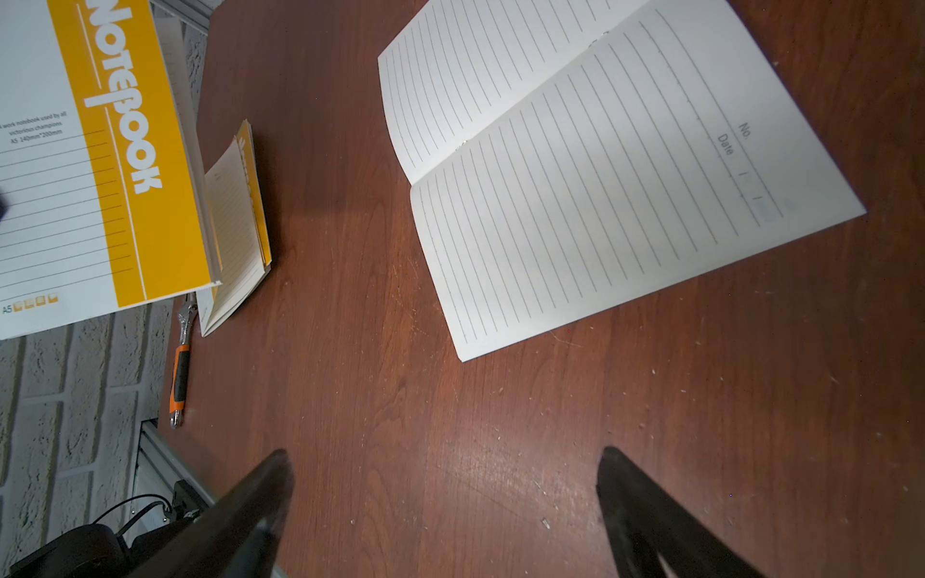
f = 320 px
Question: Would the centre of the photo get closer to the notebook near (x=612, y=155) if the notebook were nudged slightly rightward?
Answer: no

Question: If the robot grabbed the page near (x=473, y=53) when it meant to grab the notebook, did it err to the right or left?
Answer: left

